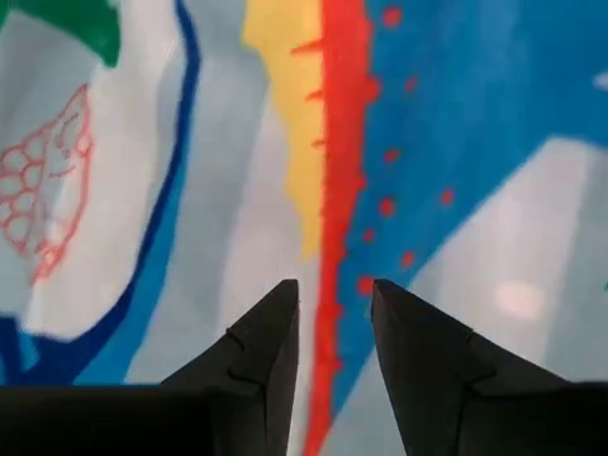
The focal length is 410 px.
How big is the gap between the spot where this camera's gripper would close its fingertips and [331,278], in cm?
6.3

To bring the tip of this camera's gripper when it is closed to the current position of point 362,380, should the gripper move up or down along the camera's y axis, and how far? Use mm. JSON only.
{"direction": "down", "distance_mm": 45}

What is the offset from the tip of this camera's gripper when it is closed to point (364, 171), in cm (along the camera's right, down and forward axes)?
(1.5, -4.2, 6.0)

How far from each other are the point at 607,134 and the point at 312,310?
5.16 inches

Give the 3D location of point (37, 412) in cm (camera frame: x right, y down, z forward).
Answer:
(-2.2, 1.5, 3.4)

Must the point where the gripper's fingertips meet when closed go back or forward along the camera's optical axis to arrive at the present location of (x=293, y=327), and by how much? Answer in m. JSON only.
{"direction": "back", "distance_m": 0.031}

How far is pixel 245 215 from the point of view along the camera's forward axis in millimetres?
179

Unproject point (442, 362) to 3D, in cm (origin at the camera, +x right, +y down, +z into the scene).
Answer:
(2.2, 2.1, 6.5)

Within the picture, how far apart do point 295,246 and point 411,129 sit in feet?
0.22

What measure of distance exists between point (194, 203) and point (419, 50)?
0.11 meters

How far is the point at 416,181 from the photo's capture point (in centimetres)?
16.5

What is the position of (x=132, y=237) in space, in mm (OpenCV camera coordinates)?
(-78, 4, 187)

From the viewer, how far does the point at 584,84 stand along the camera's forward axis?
0.498ft

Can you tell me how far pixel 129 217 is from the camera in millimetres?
187

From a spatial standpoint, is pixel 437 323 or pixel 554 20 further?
pixel 554 20

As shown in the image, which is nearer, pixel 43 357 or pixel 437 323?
pixel 437 323

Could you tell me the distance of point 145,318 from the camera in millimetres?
187

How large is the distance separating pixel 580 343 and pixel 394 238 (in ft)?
0.26

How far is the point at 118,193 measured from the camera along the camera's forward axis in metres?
0.19

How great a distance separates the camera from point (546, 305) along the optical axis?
0.16 m

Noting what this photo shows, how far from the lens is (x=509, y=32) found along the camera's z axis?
0.513 feet

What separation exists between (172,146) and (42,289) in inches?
3.75

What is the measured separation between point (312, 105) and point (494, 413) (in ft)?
0.47

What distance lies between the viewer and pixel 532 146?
0.513 ft

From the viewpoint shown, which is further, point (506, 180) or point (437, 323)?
point (506, 180)
